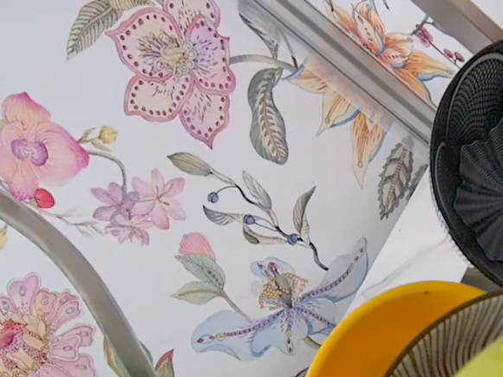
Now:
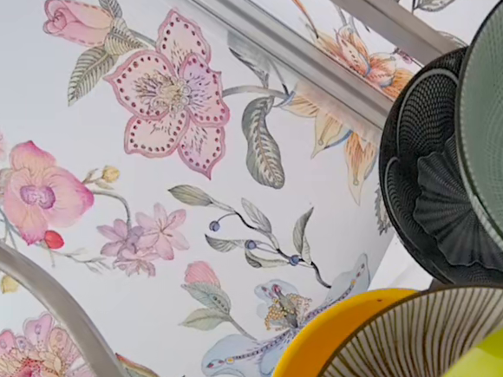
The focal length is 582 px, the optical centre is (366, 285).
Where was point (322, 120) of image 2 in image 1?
[330, 97]
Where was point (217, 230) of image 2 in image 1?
[215, 202]
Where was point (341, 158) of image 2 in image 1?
[347, 138]
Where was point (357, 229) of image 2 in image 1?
[358, 212]
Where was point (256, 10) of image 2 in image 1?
out of view
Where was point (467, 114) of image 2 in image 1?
out of view
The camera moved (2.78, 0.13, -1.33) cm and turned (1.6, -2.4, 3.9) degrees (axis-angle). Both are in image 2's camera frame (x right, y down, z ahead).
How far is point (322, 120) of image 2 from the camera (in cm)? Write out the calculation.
Same point in image 1: (330, 97)
Lens distortion: small, but non-square pixels can throw off triangulation
Depth by eye ≈ 74.4 cm
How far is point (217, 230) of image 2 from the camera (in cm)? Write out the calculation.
Same point in image 1: (215, 202)
Lens distortion: small, but non-square pixels can throw off triangulation
Depth by eye ≈ 71.2 cm
